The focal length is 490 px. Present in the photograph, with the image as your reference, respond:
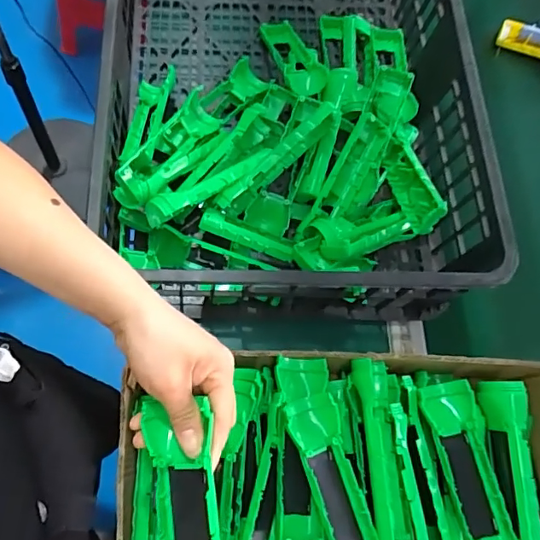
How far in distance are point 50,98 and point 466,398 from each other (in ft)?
4.367

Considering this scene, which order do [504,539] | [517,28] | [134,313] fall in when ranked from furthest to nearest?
1. [517,28]
2. [504,539]
3. [134,313]

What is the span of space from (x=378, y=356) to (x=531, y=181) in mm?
505

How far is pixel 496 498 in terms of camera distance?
47.8 cm

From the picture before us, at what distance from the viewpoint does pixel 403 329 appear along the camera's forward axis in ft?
1.938

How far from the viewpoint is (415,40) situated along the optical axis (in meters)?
0.668

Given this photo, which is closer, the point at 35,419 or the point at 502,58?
the point at 35,419

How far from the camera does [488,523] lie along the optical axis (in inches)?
19.04

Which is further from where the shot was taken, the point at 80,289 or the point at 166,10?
the point at 166,10

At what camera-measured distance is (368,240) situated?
1.782 feet

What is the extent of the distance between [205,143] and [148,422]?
1.131 ft

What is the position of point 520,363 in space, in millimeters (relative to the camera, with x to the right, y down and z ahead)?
(236, 92, 520)

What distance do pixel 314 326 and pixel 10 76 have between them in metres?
0.894

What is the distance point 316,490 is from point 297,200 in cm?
32.0

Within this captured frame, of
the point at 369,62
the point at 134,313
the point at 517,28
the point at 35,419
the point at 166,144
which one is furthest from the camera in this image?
the point at 517,28

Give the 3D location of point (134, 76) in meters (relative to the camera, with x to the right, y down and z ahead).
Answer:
(-0.190, -0.264, 0.651)

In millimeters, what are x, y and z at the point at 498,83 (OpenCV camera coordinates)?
(326, -275, 789)

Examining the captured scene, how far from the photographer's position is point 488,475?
48.6cm

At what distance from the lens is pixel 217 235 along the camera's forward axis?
0.541 m

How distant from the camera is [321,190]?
0.573 metres

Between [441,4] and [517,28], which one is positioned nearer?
[441,4]

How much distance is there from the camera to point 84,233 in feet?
1.098

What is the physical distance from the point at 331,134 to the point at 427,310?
23.0 centimetres
